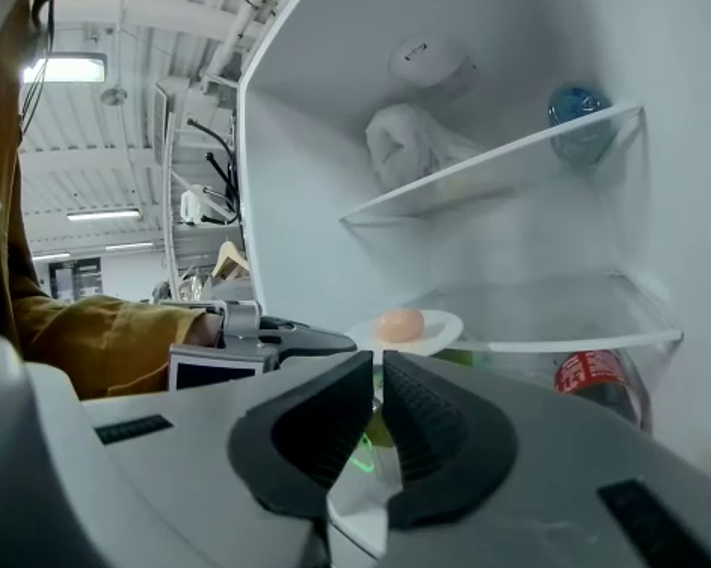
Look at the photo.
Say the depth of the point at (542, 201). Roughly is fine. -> Somewhere near 14 inches.
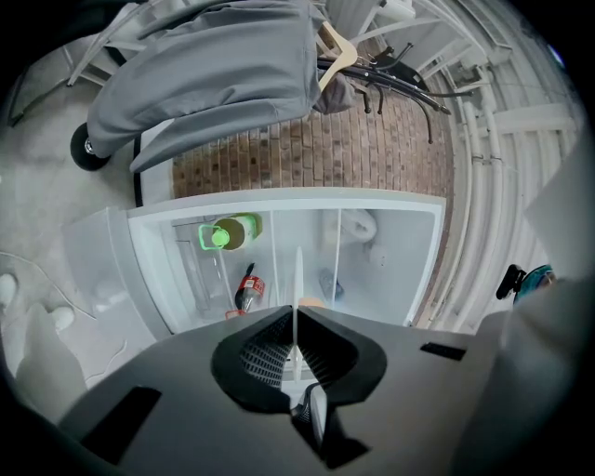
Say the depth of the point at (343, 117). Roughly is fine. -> Somewhere near 26 inches.
